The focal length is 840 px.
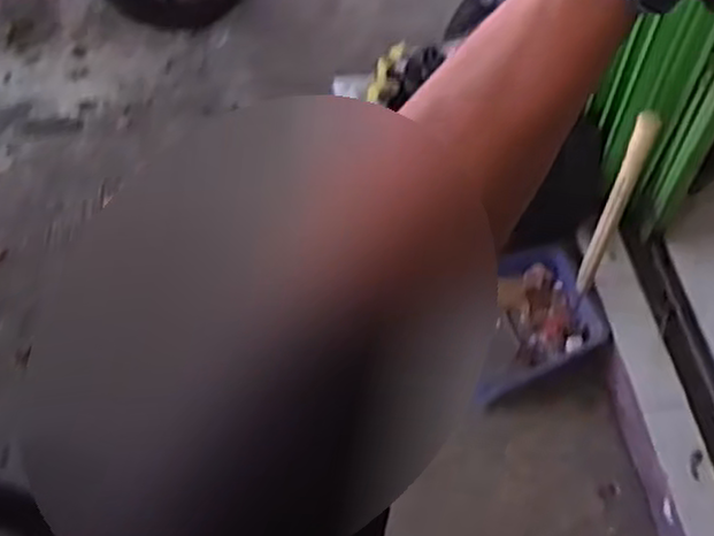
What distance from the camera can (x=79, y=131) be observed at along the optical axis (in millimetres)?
2298

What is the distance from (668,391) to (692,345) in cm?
12.0

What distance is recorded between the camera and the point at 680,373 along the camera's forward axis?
1.637 metres

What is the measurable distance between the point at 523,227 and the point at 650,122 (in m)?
0.492

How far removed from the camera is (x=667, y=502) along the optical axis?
1513 millimetres

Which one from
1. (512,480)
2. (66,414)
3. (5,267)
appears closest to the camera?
(512,480)

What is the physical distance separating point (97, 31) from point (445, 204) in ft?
7.331

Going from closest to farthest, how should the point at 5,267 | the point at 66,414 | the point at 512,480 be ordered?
the point at 512,480 < the point at 66,414 < the point at 5,267

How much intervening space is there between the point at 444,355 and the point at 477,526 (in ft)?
1.110

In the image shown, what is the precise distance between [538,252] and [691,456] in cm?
51.8

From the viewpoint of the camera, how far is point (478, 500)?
156.4 centimetres

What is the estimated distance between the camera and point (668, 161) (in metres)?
1.681

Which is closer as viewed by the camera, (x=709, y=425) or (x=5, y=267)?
(x=709, y=425)

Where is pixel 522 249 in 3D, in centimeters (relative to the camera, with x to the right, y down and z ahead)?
(35.8, -4.1, 180.8)

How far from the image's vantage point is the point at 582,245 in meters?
1.773

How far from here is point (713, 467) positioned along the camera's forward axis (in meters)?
1.538

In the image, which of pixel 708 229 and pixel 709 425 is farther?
pixel 708 229

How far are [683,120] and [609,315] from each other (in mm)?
416

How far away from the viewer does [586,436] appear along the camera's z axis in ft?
5.631

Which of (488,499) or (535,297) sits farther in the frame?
(535,297)

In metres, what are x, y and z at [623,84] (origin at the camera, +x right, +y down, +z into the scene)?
(0.506, -0.348, 1.582)

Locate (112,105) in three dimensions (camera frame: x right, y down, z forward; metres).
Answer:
(-0.681, -0.453, 2.349)

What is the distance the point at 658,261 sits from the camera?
1.762 m
